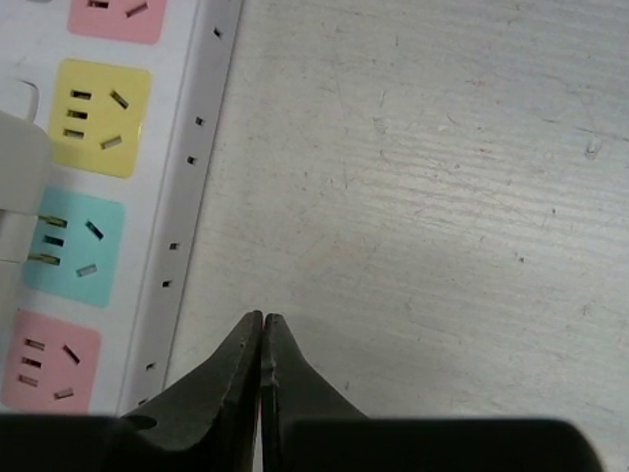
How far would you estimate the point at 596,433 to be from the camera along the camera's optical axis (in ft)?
0.541

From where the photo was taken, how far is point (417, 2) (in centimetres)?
18.0

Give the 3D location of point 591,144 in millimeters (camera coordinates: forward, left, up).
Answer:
(168, -84, 28)

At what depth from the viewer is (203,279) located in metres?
0.192

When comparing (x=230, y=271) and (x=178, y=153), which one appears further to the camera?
(x=230, y=271)

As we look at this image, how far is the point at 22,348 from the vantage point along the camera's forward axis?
17.3cm

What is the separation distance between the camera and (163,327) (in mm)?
184

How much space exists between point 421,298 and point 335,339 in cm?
3.2

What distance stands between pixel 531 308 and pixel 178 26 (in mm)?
140

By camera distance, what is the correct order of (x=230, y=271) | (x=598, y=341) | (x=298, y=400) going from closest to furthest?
(x=298, y=400)
(x=598, y=341)
(x=230, y=271)

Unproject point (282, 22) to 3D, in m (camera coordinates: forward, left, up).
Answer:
(0.189, 0.011, 0.074)

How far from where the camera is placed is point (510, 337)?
6.73 inches

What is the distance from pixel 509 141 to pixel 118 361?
0.467ft

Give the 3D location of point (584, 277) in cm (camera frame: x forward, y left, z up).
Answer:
(16.7, -8.3, -1.3)

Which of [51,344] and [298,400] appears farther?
[51,344]

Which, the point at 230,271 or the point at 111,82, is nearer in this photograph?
the point at 111,82

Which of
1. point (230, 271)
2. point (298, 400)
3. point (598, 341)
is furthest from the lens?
point (230, 271)

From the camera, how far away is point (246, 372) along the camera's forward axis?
99 millimetres

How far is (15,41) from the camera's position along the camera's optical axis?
0.576ft

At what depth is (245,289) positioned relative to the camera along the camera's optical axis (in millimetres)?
189

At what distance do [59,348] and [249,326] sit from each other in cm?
8.0

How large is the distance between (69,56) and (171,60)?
36mm

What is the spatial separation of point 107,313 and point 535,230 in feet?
0.452
